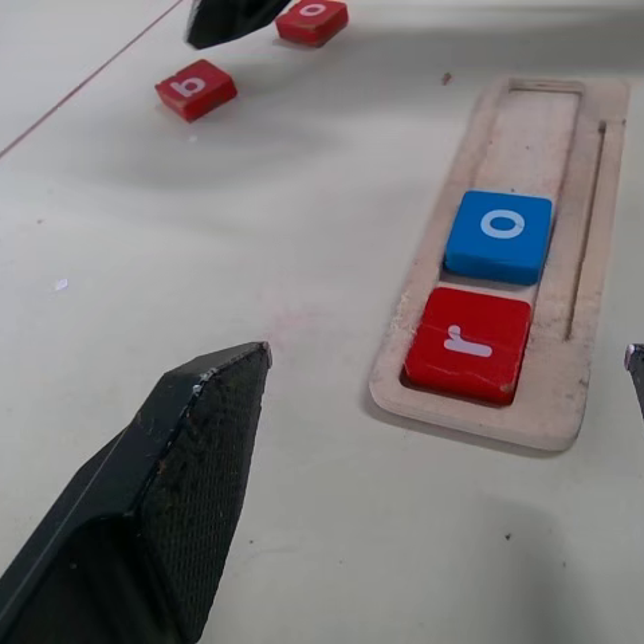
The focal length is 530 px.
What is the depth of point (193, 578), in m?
0.069
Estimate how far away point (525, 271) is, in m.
0.165
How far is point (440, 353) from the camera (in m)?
0.148
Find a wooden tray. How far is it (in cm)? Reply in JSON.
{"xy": [542, 137], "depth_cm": 21.1}
